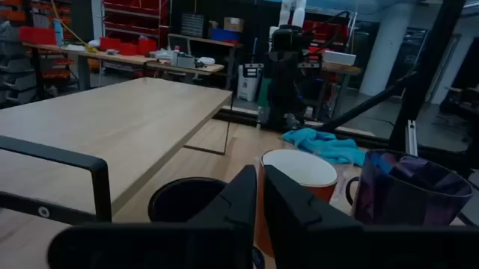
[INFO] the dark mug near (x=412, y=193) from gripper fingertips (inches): 7.1
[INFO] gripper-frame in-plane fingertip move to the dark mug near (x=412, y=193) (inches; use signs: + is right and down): 5.6, 2.6
